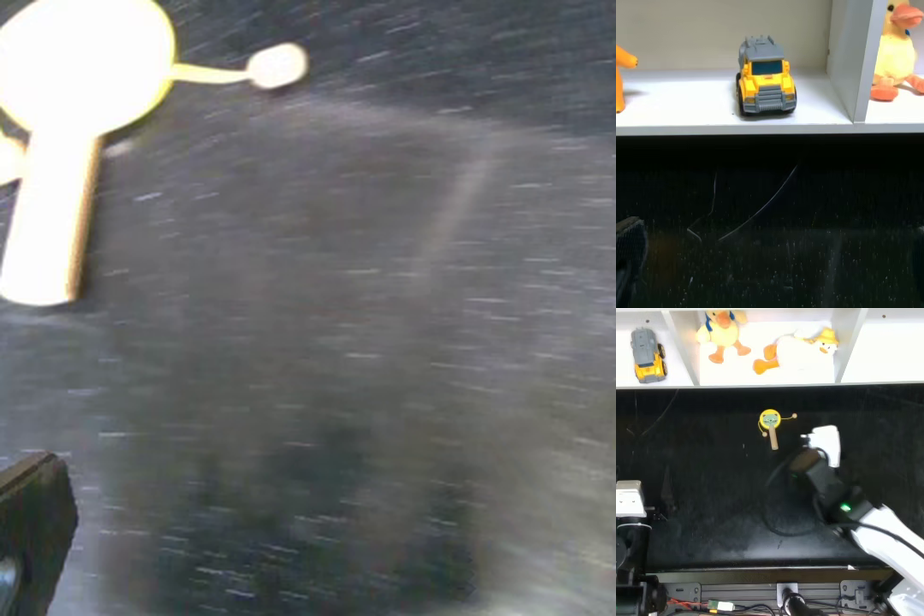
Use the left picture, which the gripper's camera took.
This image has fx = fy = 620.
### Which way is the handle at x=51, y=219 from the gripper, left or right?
left

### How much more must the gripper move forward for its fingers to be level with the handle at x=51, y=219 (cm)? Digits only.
7.5

